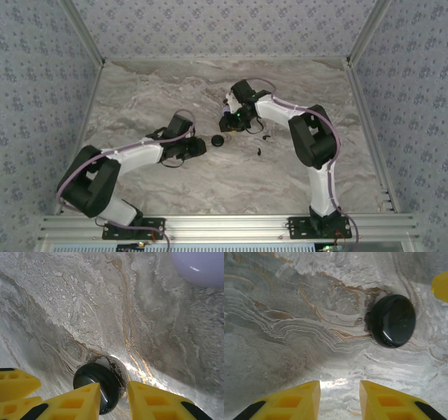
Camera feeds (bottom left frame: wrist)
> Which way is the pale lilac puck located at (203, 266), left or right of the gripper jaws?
right
